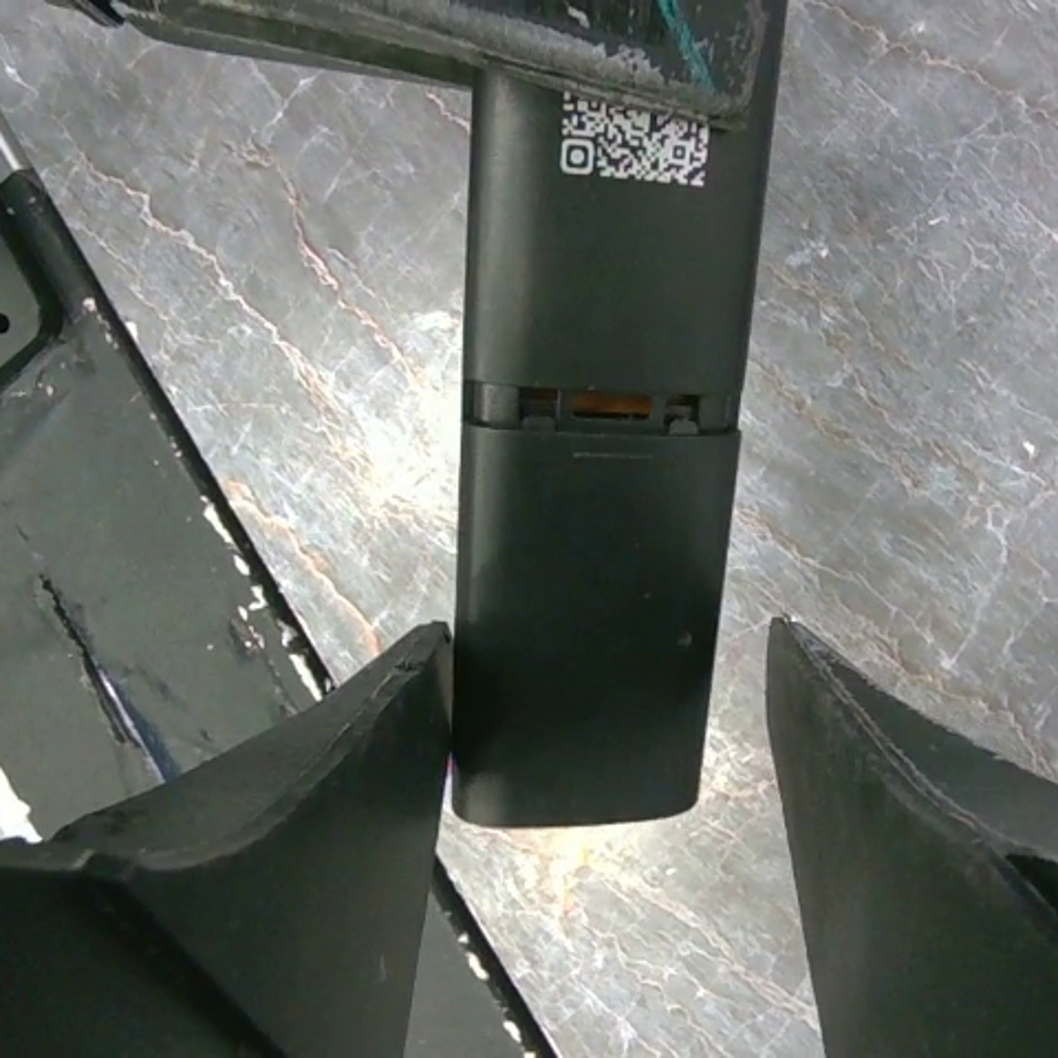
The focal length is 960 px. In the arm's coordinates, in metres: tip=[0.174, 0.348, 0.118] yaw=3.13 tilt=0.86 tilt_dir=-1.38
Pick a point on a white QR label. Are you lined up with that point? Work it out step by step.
White QR label: pixel (624, 144)
Going straight down, the gripper lands at: (608, 641)
Gap right in the picture ≈ 0.009 m
Gap up in the picture ≈ 0.066 m
Picture right, in the arm's axes = (cos(yaw), sin(yaw)) = (cos(3.13), sin(3.13)) = (-1.000, 0.012)
Picture up, in the arm's axes = (-sin(yaw), cos(yaw)) = (-0.012, -1.000)
Move = gap right × picture right + gap up × picture up = 0.009 × (-1.000, 0.012) + 0.066 × (-0.012, -1.000) = (-0.010, -0.066) m
New position = tip + move = (0.174, 0.348) + (-0.010, -0.066) = (0.164, 0.282) m
Length of the move = √((-0.010)² + (-0.066)²) = 0.067 m
Lined up (within 0.02 m)? 0.067 ≥ 0.02, so no
